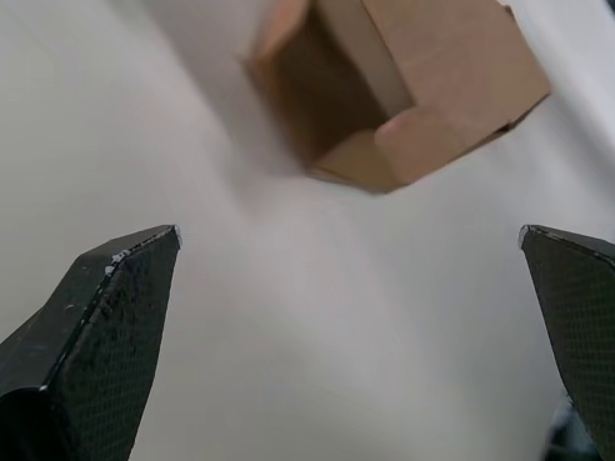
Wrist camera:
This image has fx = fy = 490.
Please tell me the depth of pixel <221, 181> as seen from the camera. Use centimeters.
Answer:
About 17.3 centimeters
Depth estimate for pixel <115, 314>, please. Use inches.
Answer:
About 2.8 inches
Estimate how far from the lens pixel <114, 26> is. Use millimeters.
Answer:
About 168 millimeters
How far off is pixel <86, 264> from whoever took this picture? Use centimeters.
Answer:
About 7.3 centimeters
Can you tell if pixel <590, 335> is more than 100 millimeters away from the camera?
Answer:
Nope
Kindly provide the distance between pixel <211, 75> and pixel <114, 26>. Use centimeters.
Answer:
About 3.8 centimeters
